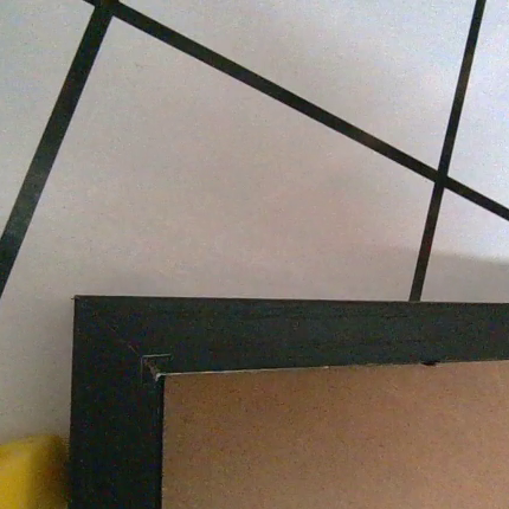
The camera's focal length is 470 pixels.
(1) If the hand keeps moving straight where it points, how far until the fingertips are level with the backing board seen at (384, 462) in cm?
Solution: 2.8 cm.
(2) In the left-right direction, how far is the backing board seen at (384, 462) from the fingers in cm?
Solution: Right: 2.6 cm.
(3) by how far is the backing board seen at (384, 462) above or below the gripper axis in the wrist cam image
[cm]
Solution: Down: 3.1 cm.
